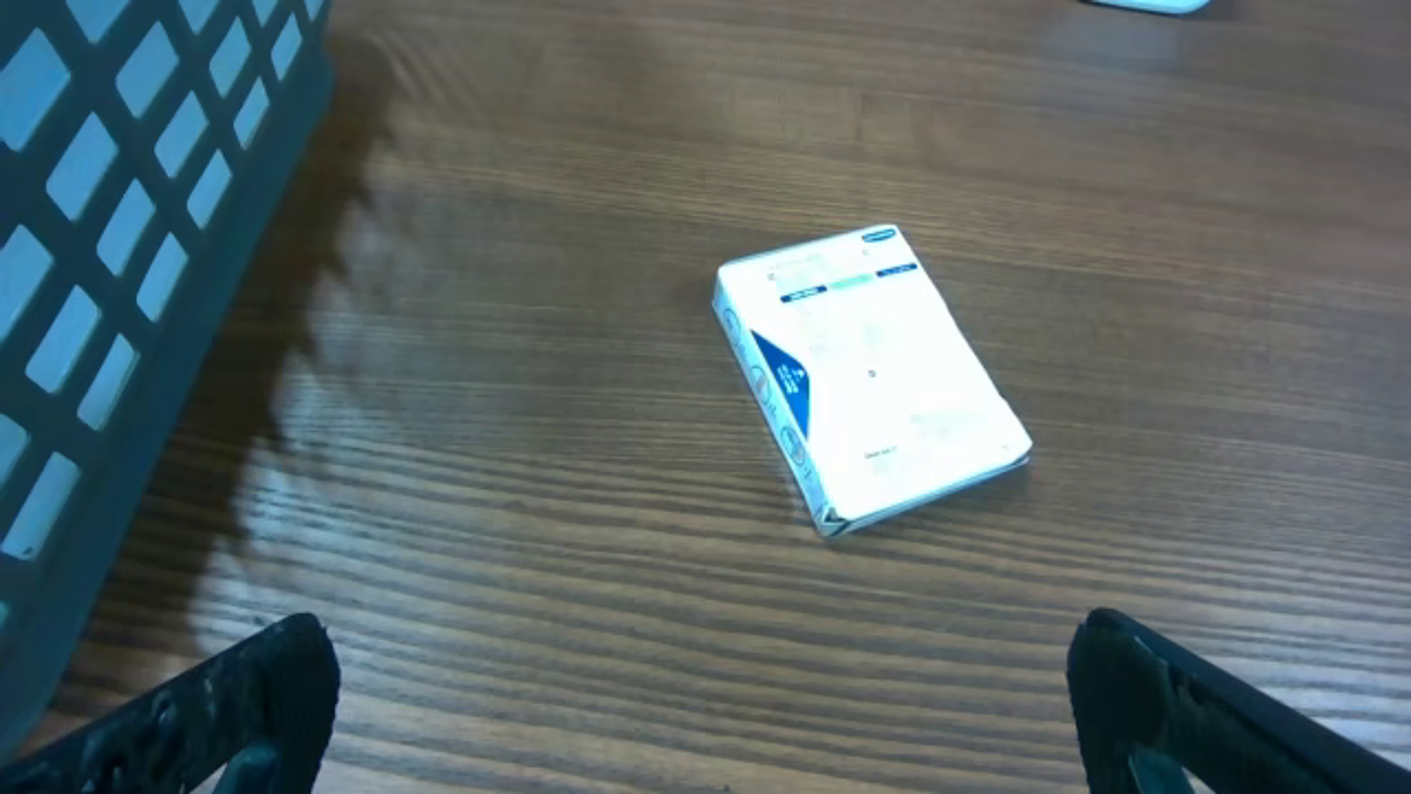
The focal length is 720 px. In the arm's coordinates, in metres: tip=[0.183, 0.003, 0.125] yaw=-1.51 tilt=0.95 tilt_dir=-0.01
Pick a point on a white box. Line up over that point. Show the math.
White box: at (894, 422)
Where the gripper would land: (656, 725)
Gap right in the image ~ 0.077 m
Gap up in the image ~ 0.096 m
Image right, in the arm's axes = (cos(yaw), sin(yaw)) = (cos(-1.51), sin(-1.51)) = (0.061, -0.998)
Image up, in the arm's axes = (-sin(yaw), cos(yaw)) = (0.998, 0.061)
Move = gap right * image right + gap up * image up = 0.077 * (0.061, -0.998) + 0.096 * (0.998, 0.061) = (0.101, -0.071) m
New position = tip + move = (0.183, 0.003) + (0.101, -0.071) = (0.284, -0.068) m
Length of the move = sqrt(0.101**2 + (-0.071)**2) = 0.123 m
Lined up to begin with (within 0.02 m)? 0.123 >= 0.02, so no
